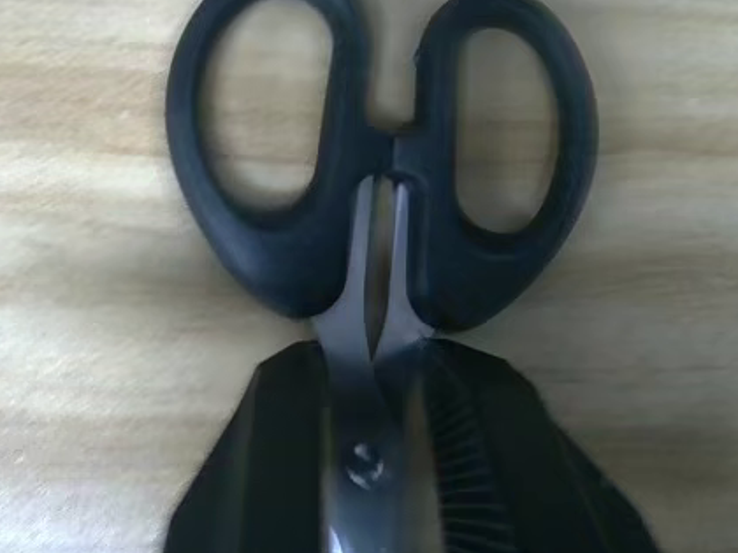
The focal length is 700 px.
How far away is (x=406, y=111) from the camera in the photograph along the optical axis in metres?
0.107

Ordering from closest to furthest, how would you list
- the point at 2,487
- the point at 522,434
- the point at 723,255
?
the point at 522,434 < the point at 2,487 < the point at 723,255

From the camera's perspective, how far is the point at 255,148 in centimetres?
10.4

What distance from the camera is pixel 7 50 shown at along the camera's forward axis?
0.327 ft

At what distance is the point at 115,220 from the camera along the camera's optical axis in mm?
100

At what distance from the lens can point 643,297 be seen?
11.2 centimetres

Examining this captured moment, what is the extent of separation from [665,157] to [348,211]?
5.3cm

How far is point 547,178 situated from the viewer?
11.0 cm

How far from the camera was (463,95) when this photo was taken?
10.8 cm

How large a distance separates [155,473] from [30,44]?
0.066 m

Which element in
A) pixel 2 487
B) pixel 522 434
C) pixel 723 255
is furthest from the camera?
pixel 723 255

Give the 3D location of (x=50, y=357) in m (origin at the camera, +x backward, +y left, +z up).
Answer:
(-0.098, 0.047, -0.012)

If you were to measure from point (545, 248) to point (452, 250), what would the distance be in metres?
0.015

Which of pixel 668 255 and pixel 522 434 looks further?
pixel 668 255

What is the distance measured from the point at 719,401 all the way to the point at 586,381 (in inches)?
0.89

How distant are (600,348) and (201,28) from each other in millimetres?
77

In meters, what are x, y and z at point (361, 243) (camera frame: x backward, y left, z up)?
(-0.099, 0.001, 0.005)

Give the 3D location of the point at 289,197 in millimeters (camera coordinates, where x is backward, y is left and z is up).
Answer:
(-104, 12, 12)

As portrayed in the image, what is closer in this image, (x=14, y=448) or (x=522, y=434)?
(x=522, y=434)

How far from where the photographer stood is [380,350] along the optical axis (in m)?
0.096

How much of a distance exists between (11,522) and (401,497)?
0.056m

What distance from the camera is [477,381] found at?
0.271 ft
